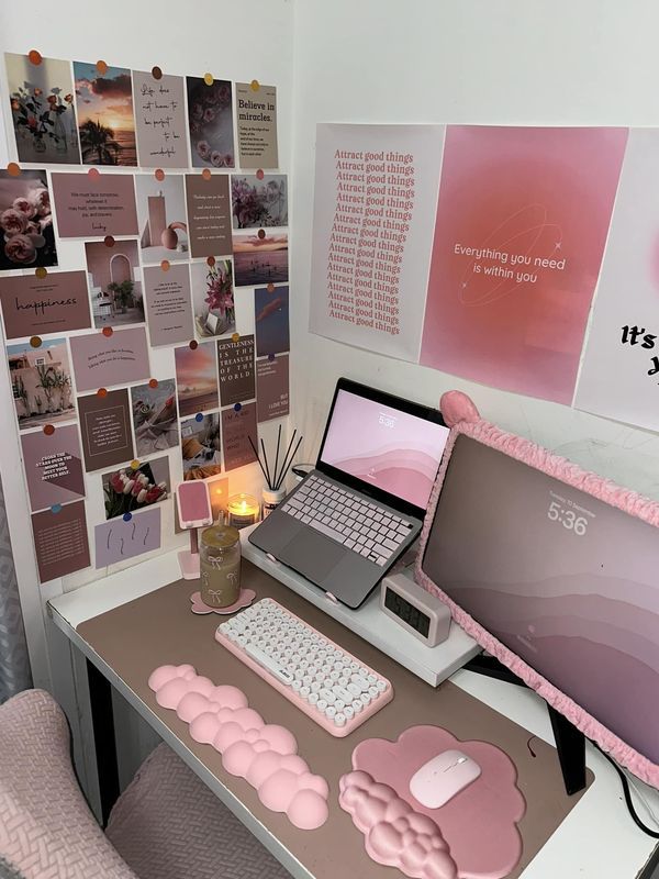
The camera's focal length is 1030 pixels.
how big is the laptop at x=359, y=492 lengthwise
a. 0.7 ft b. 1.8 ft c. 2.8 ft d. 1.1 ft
d. 1.1 ft

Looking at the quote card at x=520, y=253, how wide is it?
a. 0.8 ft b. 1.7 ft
a. 0.8 ft

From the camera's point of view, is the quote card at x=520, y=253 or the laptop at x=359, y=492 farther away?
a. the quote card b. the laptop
b. the laptop

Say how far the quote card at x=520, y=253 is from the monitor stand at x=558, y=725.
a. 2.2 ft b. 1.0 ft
a. 2.2 ft

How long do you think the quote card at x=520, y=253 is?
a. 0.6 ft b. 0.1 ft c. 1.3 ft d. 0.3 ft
c. 1.3 ft

